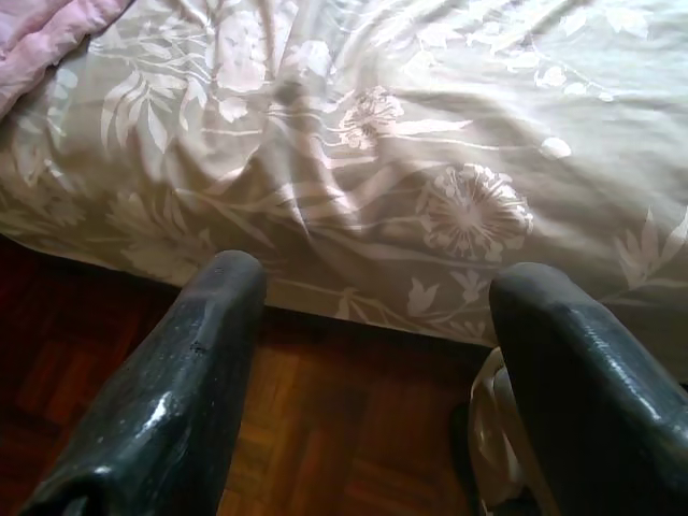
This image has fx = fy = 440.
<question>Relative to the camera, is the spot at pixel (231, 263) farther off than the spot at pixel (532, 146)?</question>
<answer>No</answer>
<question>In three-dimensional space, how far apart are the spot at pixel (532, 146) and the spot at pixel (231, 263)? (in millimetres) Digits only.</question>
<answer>304</answer>
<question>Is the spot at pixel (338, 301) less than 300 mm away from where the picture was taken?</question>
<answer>No</answer>
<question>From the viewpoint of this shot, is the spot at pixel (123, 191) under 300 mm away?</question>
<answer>No</answer>
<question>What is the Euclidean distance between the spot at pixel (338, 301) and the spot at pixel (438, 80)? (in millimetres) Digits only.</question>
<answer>238</answer>
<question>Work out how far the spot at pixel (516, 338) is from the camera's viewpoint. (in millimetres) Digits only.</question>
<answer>90</answer>
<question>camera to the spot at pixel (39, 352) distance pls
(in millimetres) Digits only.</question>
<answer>856</answer>
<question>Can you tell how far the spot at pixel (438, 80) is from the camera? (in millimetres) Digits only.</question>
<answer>369</answer>
